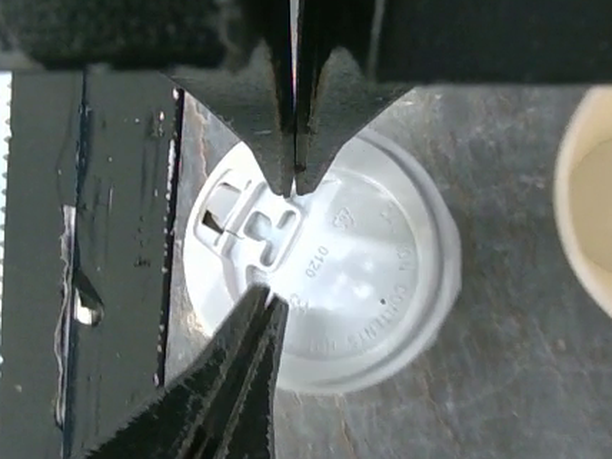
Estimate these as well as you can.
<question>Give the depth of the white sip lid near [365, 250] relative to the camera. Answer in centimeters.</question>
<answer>Approximately 17.1cm.</answer>
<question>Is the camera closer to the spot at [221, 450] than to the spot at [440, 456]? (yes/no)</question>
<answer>Yes.</answer>
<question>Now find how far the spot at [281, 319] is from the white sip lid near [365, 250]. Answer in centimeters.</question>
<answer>Approximately 4.4cm.</answer>
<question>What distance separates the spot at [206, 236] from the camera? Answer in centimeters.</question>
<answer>Approximately 17.9cm.</answer>
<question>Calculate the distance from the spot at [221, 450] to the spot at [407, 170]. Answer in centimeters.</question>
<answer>Approximately 10.2cm.</answer>
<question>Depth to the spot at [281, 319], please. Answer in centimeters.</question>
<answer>Approximately 13.8cm.</answer>
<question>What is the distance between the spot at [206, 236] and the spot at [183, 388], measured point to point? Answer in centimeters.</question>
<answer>Approximately 8.0cm.</answer>
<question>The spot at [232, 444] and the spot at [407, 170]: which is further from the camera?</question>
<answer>The spot at [407, 170].</answer>
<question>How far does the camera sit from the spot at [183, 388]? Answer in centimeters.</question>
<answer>Approximately 10.5cm.</answer>
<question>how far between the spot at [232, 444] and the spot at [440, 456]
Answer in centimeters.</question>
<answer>Approximately 19.3cm.</answer>
